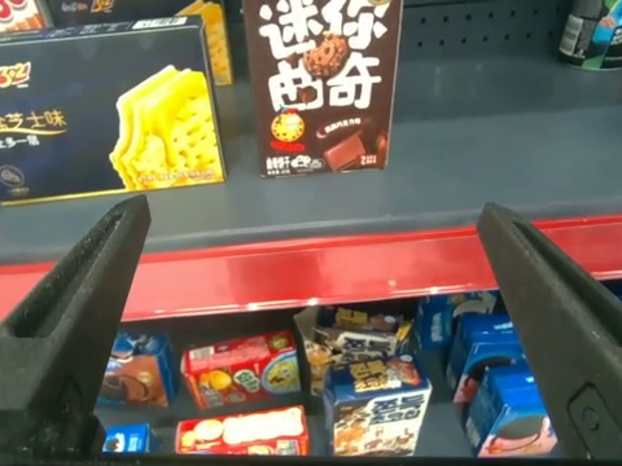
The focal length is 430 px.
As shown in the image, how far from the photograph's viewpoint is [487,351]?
1.761 feet

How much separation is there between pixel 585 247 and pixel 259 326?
42.6 centimetres

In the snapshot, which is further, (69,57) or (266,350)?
(266,350)

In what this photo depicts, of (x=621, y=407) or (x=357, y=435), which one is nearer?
(x=621, y=407)

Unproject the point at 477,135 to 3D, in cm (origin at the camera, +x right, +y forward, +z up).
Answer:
(13.1, 34.3, 7.7)

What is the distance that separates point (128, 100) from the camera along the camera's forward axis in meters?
0.25

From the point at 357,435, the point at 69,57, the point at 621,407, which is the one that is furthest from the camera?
the point at 357,435

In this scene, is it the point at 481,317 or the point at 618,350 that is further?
the point at 481,317

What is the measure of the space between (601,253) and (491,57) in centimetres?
27.7

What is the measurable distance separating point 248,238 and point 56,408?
7.42 inches

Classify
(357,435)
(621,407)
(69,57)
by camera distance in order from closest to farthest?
(621,407) < (69,57) < (357,435)

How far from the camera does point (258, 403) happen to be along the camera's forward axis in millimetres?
601

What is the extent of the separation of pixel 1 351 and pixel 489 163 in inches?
12.18

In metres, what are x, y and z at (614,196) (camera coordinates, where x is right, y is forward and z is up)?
(0.189, 0.276, 0.023)

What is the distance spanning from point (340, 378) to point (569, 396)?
401 mm

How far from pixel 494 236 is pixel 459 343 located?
499 mm

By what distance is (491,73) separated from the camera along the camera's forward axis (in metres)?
0.44

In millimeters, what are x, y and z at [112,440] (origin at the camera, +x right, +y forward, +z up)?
(-230, 469, -241)

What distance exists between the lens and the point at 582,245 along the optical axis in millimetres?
271

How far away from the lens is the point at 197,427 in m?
0.49

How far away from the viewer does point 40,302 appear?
80 millimetres

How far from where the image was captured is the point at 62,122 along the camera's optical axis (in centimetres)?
25.4

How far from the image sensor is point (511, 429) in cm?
50.0
